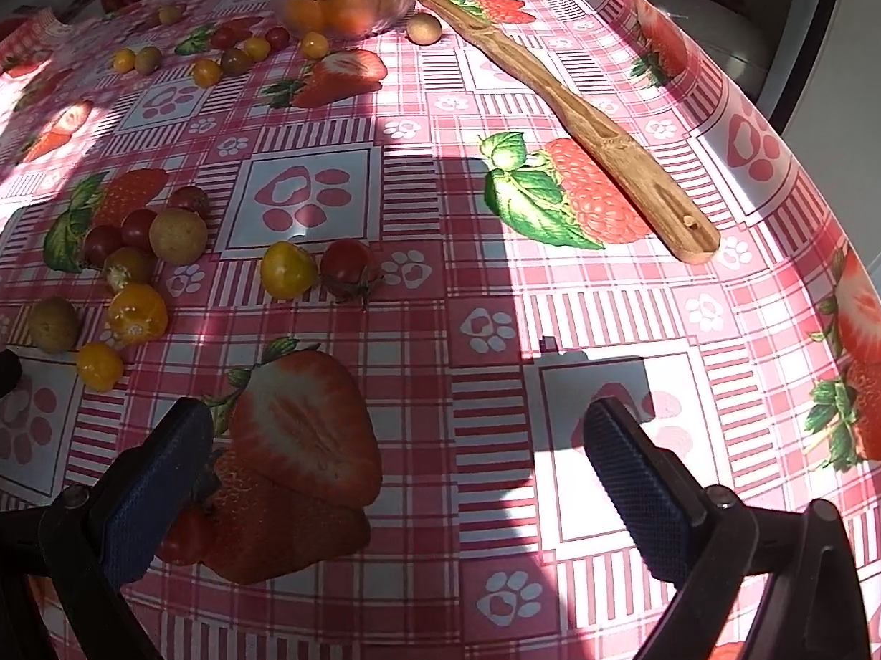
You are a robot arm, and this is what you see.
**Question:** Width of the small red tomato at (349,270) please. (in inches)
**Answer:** 0.9 in

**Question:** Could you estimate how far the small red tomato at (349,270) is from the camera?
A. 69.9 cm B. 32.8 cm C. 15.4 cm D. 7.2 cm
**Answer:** C. 15.4 cm

